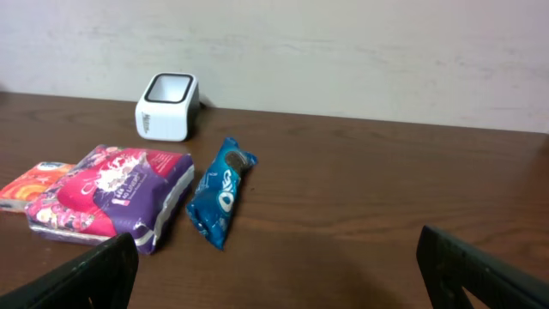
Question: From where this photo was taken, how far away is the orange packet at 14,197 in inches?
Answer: 12.1 in

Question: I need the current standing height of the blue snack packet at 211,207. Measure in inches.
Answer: 1.4 in

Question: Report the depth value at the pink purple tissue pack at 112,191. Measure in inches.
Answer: 11.1 in

